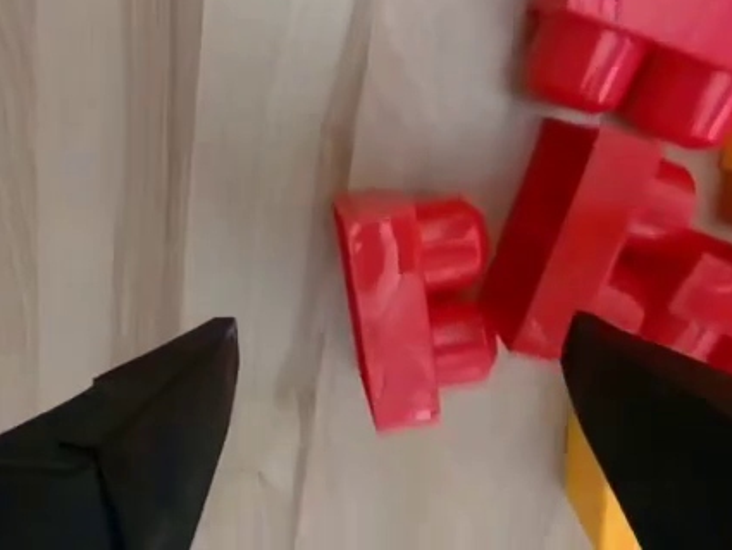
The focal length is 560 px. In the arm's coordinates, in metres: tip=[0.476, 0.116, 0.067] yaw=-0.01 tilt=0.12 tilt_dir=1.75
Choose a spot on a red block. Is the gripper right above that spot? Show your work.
Red block: at (412, 304)
Spot straight below the gripper: (394, 277)
Offset right in the picture ~ 0.005 m
Offset up in the picture ~ -0.008 m
Picture right, in the arm's axes = (cos(yaw), sin(yaw)) = (cos(-0.01), sin(-0.01)) = (1.000, -0.010)
Picture up, in the arm's axes = (-sin(yaw), cos(yaw)) = (0.010, 1.000)
Move = offset right * picture right + offset up * picture up = 0.005 * (1.000, -0.010) + (-0.008) * (0.010, 1.000) = (0.005, -0.008) m
Target = tip + move = (0.476, 0.116) + (0.005, -0.008) = (0.481, 0.108) m
Distance to move = sqrt(0.005**2 + (-0.008)**2) = 0.009 m
Lined up (within 0.02 m)? 0.009 < 0.02, so yes
